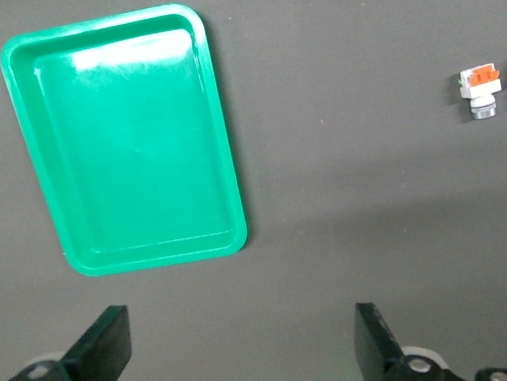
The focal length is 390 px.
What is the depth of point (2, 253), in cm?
57.8
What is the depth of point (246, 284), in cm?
58.1
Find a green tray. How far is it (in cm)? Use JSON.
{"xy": [116, 94], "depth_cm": 51.3}
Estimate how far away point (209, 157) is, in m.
0.531
